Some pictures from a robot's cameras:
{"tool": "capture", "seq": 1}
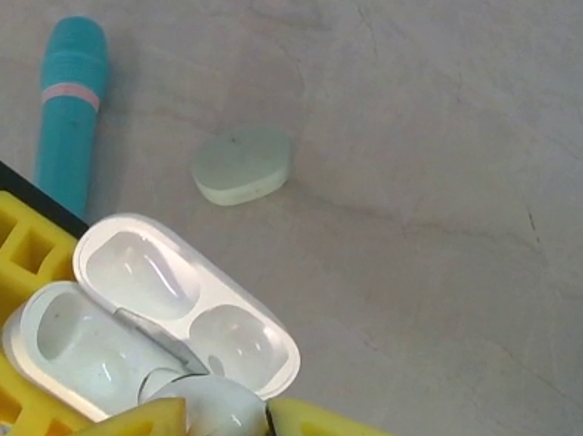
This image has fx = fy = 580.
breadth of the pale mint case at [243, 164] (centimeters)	4.2
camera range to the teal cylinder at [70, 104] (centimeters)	36.8
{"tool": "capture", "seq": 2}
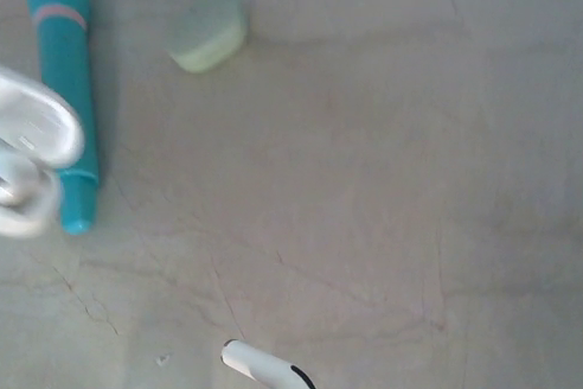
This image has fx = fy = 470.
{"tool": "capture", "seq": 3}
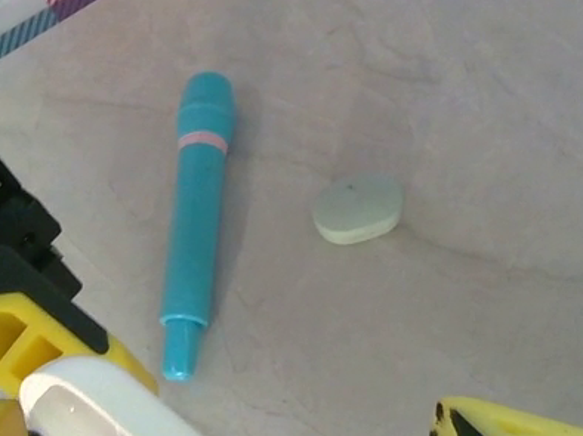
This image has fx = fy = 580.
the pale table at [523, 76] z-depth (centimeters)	43.1
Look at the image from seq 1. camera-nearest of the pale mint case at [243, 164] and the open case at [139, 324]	open case
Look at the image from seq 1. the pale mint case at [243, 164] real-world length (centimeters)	5.9
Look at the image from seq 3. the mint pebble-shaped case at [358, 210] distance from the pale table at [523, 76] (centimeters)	17.7
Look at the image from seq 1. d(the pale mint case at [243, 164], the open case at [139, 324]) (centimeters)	21.5
